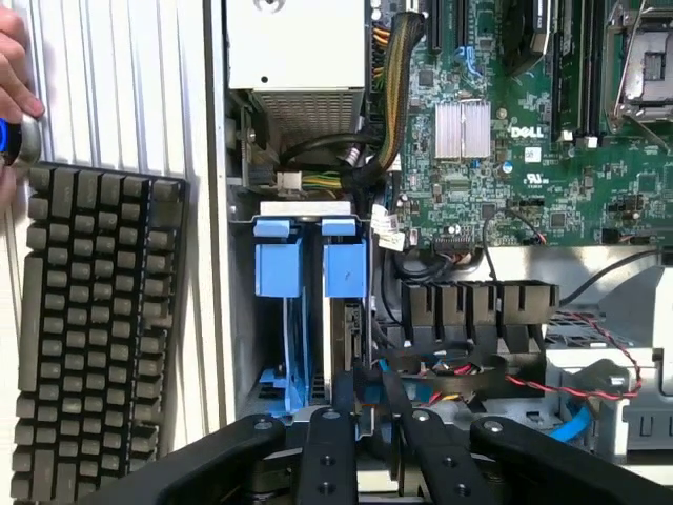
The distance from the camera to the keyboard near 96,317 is 0.33 m.
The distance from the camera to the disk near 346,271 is 0.21 m.
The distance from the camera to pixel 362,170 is 0.27 m.
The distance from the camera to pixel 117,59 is 0.35 m.
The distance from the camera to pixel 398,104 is 0.26 m.
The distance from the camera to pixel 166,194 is 0.33 m.
